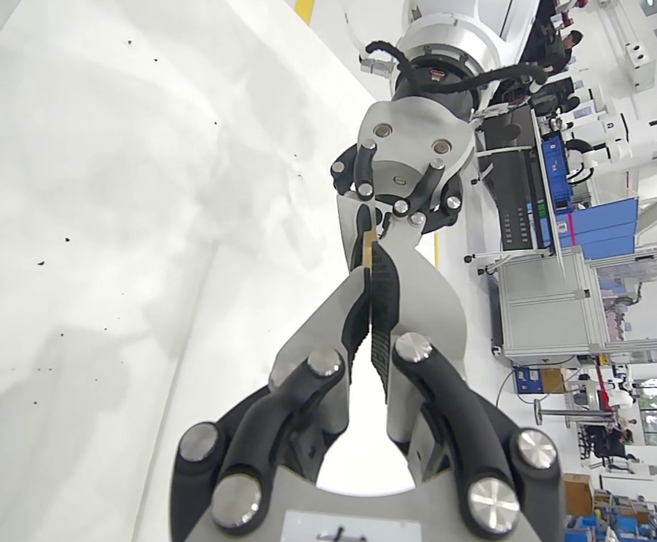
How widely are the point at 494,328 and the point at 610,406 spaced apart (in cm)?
248.6

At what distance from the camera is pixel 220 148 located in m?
0.319

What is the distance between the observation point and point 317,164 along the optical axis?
16.47 inches

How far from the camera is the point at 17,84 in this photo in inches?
8.38

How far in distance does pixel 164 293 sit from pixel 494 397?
3.287 meters

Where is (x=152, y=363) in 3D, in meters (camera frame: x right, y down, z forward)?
(-0.121, 0.064, 0.244)

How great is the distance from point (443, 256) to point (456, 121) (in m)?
2.513

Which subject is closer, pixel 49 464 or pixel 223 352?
pixel 49 464

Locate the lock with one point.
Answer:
(366, 248)

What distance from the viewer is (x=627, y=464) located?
530.6 centimetres

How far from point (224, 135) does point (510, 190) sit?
3281mm

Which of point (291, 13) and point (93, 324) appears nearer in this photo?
point (93, 324)

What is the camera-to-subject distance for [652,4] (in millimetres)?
4567

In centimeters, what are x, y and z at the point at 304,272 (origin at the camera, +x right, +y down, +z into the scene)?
(-2.2, 0.1, 36.8)

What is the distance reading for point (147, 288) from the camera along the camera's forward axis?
252 millimetres

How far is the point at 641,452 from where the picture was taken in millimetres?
5147

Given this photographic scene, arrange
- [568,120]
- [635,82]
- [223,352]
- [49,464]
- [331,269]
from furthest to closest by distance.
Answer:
[635,82] > [568,120] > [331,269] > [223,352] > [49,464]

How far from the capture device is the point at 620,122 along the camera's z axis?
3296 millimetres
